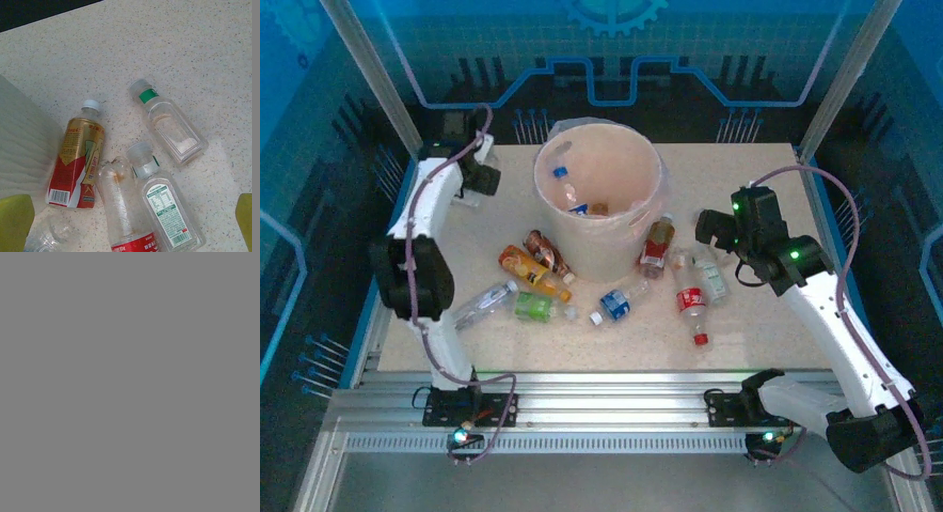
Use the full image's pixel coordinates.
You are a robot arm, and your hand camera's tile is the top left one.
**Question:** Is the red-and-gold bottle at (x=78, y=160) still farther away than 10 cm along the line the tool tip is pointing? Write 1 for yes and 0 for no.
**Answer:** 1

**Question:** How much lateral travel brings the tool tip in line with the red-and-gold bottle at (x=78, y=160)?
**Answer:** Left: 0.080 m.

